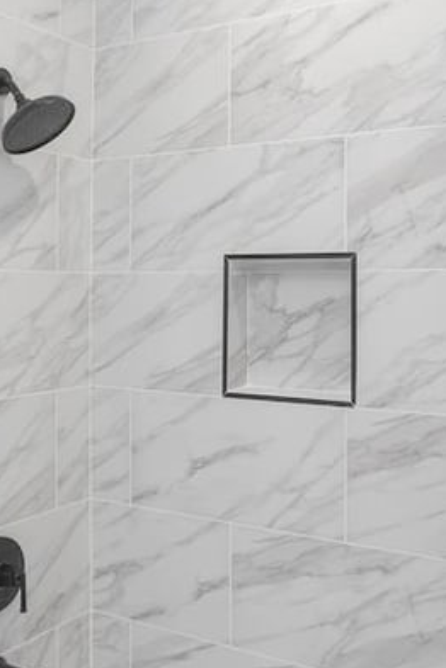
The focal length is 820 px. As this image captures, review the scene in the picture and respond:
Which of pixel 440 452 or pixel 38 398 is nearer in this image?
pixel 440 452

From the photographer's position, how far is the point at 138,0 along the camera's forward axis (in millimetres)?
2047

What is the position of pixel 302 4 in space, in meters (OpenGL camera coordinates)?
(0.18, 0.73, -1.81)

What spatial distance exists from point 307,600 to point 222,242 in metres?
0.83

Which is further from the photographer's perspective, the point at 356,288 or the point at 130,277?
the point at 130,277

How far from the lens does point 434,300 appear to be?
1655 mm

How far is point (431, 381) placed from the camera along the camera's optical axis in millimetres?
1663

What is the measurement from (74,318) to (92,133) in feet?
1.58

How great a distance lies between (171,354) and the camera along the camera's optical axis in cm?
201

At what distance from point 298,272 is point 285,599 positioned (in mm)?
734

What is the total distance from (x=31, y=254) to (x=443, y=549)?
113 centimetres

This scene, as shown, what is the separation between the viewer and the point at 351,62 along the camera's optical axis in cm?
174

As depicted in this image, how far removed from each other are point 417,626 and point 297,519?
1.09ft

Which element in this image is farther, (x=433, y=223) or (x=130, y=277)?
(x=130, y=277)

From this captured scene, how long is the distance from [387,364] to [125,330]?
698mm

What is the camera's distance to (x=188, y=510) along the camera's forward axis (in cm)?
199

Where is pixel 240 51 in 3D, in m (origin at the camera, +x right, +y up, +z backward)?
(0.04, 0.65, -1.88)

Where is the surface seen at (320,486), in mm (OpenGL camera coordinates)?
(214, -334, -1802)

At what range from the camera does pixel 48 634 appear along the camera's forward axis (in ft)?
6.63

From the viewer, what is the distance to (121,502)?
2092 mm

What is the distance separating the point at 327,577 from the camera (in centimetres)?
179
